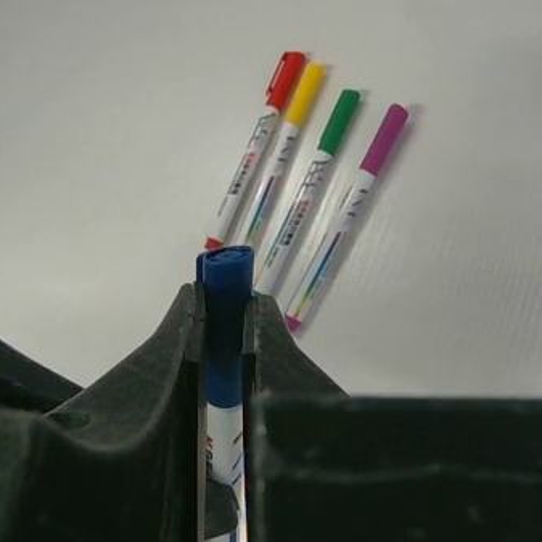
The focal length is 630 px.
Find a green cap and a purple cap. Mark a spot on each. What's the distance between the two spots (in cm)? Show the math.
Green cap: at (336, 127), depth ~ 38.0 cm
Purple cap: at (398, 114), depth ~ 35.8 cm
Gap in the image plane ~ 3.2 cm
Depth gap = 38.0 - 35.8 = 2.2 cm
Total distance = sqrt(gap in the image plane**2 + depth gap**2) = sqrt(3.2**2 + 2.2**2) = 3.9 cm
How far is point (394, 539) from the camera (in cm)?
3.1
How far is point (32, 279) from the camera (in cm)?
47.7
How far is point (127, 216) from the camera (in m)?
0.449
